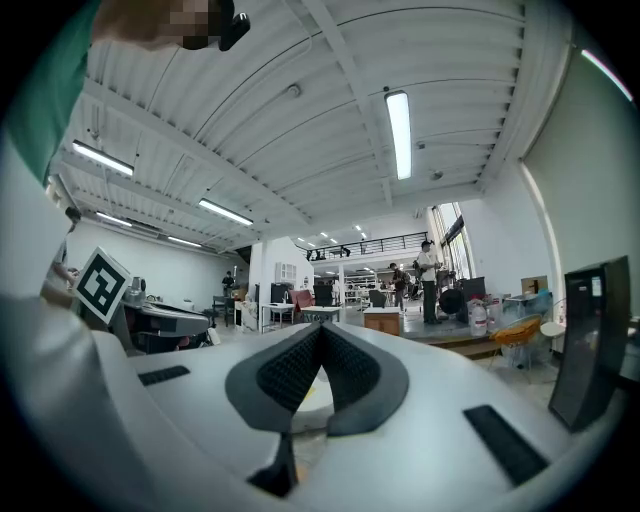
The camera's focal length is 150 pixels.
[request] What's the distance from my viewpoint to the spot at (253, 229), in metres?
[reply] Approx. 4.572 m.
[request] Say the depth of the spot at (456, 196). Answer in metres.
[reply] Approx. 2.398 m.
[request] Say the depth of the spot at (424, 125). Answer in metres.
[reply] Approx. 1.341 m.
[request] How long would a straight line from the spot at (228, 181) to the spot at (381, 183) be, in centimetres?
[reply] Approx. 280.2 cm.
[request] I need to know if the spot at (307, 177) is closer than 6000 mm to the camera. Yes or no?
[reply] Yes.
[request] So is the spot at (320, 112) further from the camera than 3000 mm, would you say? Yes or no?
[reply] No.
